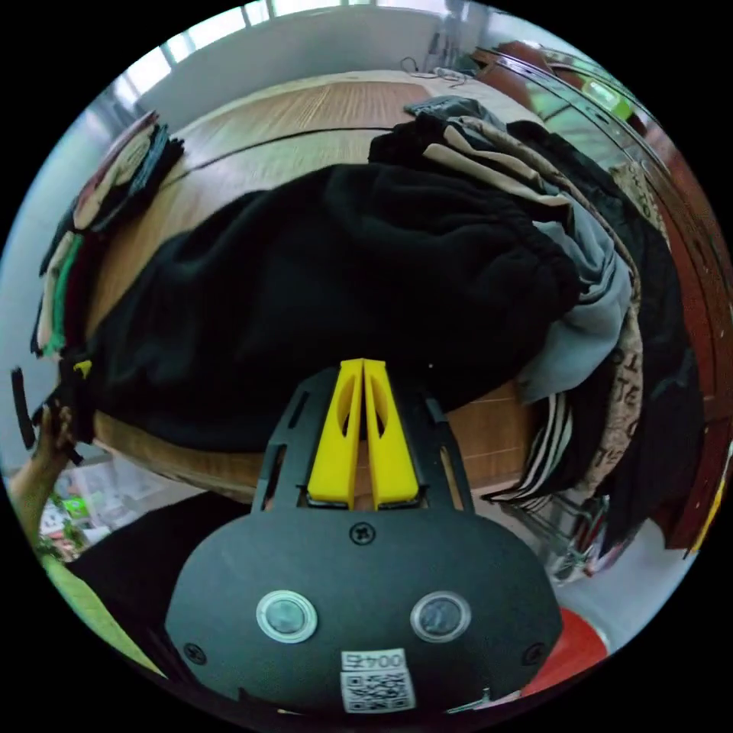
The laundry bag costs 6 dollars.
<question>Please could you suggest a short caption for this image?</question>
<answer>Gripper facing a garment among piles of clothes</answer>
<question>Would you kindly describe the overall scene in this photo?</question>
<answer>A fisheye view shows a dark gripper with yellow fingertips pointing toward a black garment spread over a wood-toned surface. More clothes are piled on the right, and a stack of folded fabric sits on the left. A hand holding another dark device is visible at the left edge.</answer>
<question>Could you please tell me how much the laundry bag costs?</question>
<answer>6 dollars</answer>
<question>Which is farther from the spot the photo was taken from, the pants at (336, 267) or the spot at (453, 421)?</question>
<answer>spot at (453, 421)</answer>
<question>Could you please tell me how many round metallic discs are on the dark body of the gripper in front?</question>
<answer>Two</answer>
